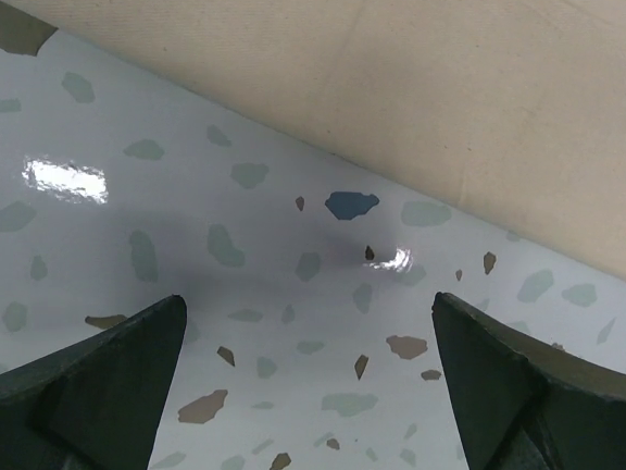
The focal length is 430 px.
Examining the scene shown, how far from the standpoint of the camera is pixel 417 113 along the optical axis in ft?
0.478

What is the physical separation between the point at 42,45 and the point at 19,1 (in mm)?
11

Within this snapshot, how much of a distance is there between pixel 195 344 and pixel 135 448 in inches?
2.16

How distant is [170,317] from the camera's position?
0.447 ft

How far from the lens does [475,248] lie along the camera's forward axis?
0.171 meters

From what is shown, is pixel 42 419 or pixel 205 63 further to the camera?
pixel 205 63

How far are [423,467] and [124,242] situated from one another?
0.182 meters

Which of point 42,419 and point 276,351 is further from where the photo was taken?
point 276,351

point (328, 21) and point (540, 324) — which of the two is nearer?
point (328, 21)

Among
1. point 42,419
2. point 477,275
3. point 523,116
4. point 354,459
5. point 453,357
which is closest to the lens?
point 42,419

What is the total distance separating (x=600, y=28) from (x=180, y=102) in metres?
0.148

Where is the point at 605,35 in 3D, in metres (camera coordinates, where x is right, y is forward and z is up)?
(0.105, 0.145, 0.072)

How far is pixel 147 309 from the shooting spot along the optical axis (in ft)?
0.430

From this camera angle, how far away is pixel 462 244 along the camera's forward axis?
17.0 centimetres

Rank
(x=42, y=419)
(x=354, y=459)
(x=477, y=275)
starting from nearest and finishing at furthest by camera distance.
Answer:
(x=42, y=419) < (x=477, y=275) < (x=354, y=459)

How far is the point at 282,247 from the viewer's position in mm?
156

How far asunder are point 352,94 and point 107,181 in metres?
0.084

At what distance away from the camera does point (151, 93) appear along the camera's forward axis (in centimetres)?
12.9

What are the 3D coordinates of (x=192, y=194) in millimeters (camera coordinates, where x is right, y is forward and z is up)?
(-40, 143, 14)

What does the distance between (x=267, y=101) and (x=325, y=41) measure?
26 millimetres

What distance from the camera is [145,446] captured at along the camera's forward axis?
0.117 m

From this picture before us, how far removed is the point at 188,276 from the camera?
6.03 inches

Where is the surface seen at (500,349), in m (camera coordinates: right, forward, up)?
(0.042, 0.092, -0.026)
